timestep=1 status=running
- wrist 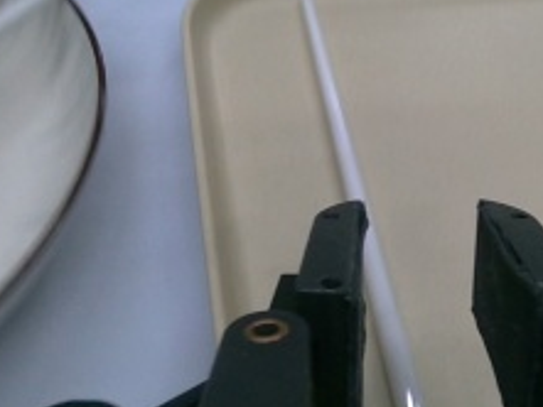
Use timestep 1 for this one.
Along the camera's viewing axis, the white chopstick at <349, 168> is 162 mm out.
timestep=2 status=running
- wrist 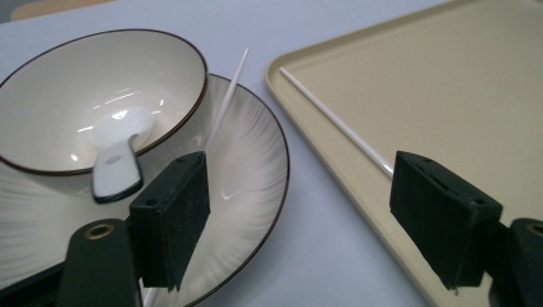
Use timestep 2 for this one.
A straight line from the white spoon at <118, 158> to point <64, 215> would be 107 mm long.
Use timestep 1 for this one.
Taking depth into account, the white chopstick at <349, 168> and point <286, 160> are 19 mm apart.
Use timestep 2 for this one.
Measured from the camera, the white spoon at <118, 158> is 110 mm away.
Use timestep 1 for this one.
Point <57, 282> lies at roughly 145 mm from the camera.
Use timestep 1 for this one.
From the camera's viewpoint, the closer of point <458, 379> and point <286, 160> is point <458, 379>.
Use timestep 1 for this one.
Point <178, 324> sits 138 mm from the camera.
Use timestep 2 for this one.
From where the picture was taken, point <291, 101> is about 242 mm away.
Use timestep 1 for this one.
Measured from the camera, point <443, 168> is 161 mm away.
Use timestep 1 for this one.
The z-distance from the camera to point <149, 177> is 165 mm.
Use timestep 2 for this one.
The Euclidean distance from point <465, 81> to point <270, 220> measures 238 mm.
